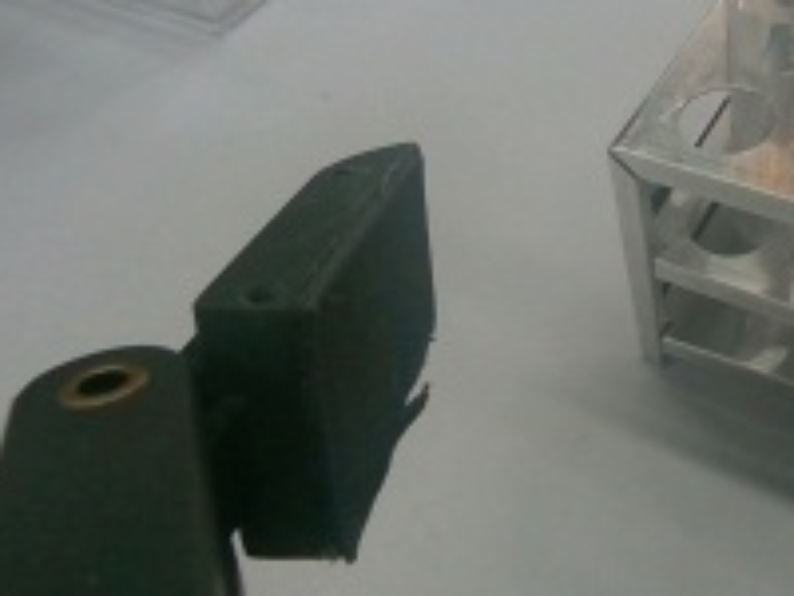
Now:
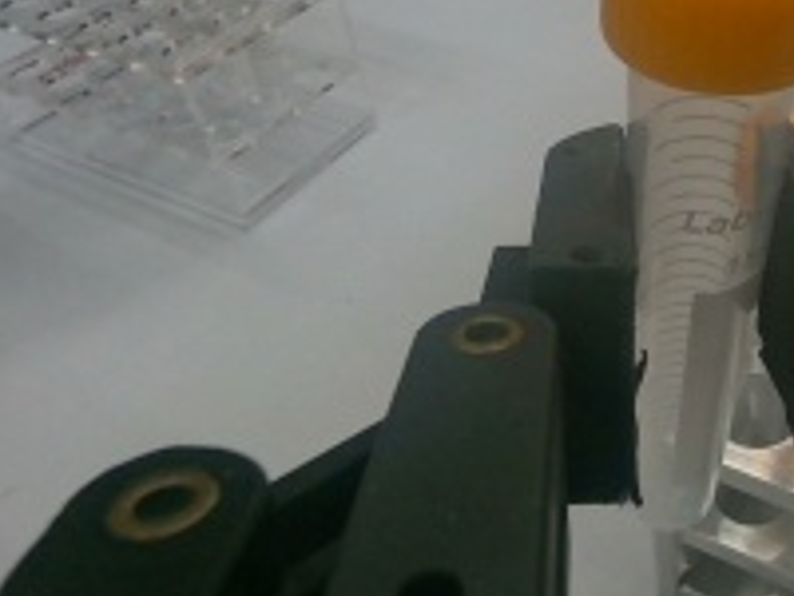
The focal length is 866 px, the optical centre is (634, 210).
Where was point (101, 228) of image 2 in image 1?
[73, 40]
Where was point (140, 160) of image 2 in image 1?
out of view
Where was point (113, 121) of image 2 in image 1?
out of view
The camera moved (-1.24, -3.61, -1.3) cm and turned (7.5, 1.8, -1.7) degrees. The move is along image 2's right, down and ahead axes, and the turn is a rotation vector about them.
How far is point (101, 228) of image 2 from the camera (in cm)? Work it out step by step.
In image 1: (73, 40)
Lens distortion: small
Corrected for the turn = (73, 40) rotated by (-7.5, -1.8, 1.7) degrees = (48, 136)
Shift in y = 136 - 228 = -92 px
Pixels from centre = 136 - 210 = -74 px
Depth = (focal length * move down - pixels from centre * move ahead) / shift = (866 * (-3.61) - (-74) * (-1.3)) / (-92) = (-3126.26 - 96.2) / (-92) = -3222.46 / (-92) = 35.0 cm
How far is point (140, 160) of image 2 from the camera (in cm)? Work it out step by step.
In image 1: out of view, so can't triangulate
Depth by eye ~ 38.0 cm
